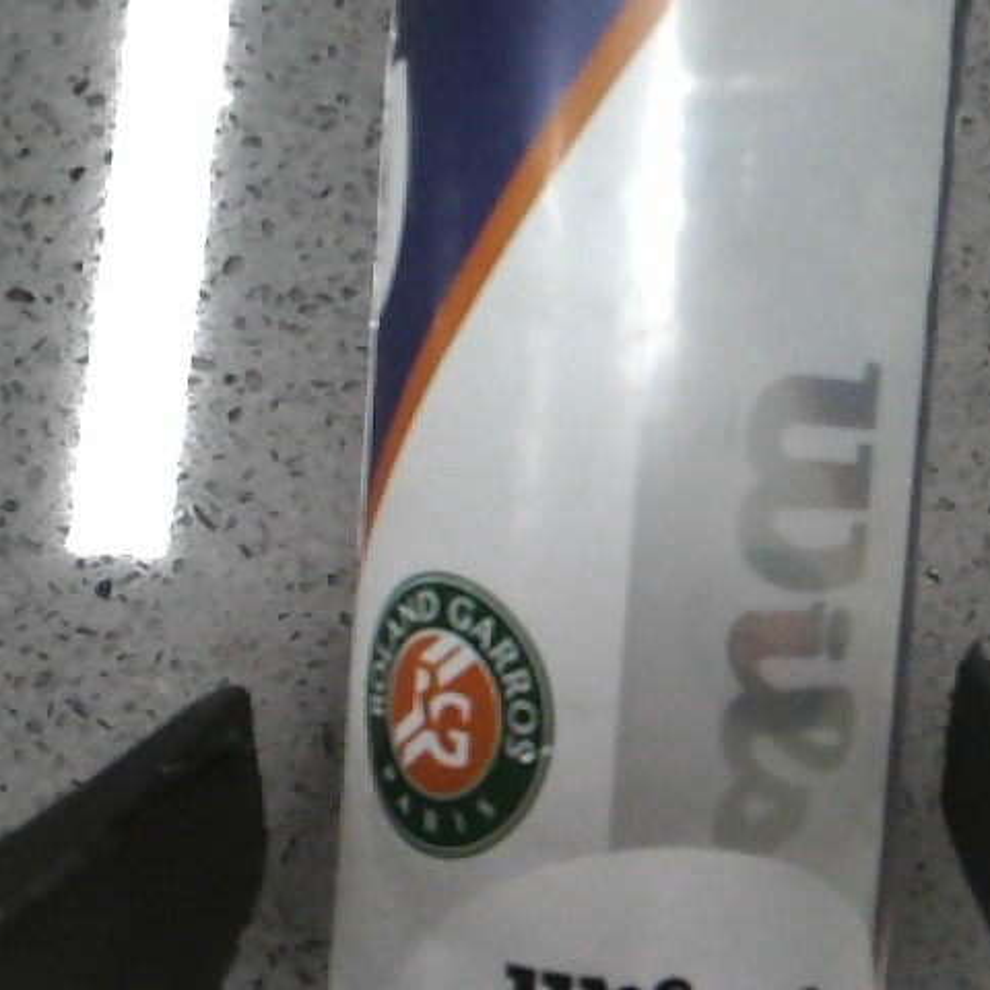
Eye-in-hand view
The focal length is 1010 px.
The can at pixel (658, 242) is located 57 mm from the end effector's fingertips.
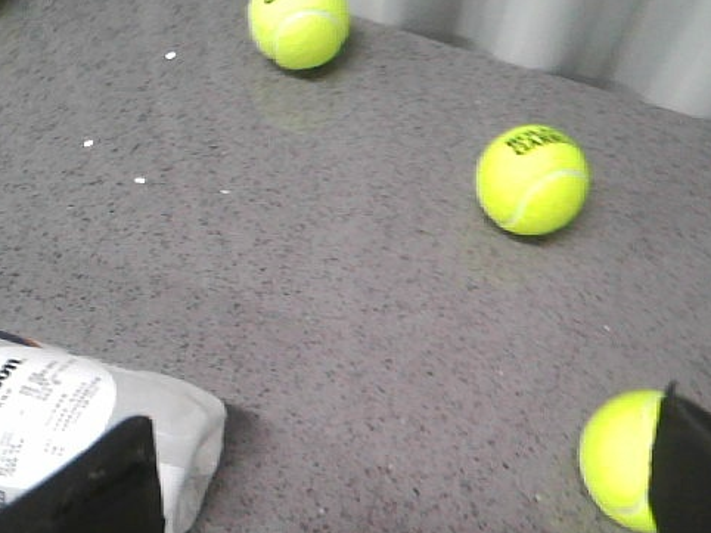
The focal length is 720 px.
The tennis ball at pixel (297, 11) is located 416 mm from the end effector's fingertips.
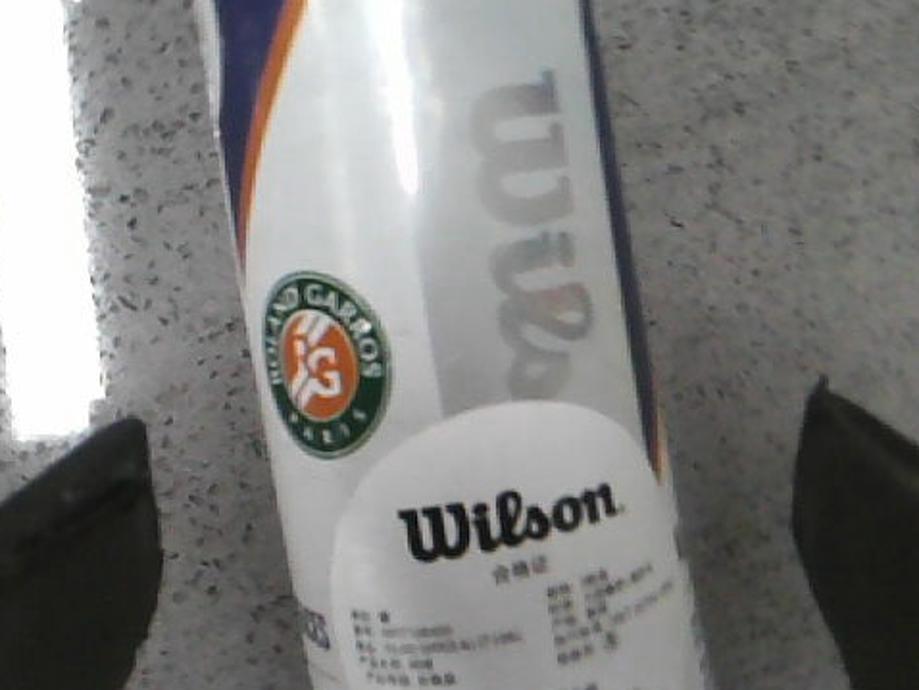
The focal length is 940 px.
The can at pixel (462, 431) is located 31 mm from the end effector's fingertips.
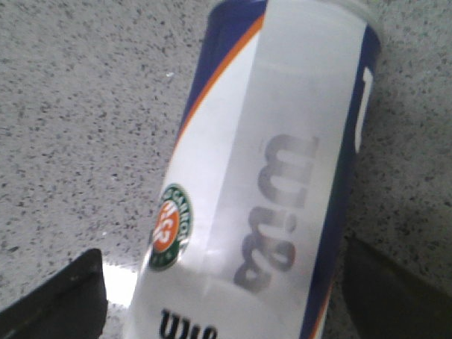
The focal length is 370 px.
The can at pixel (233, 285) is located 6 mm from the end effector's fingertips.
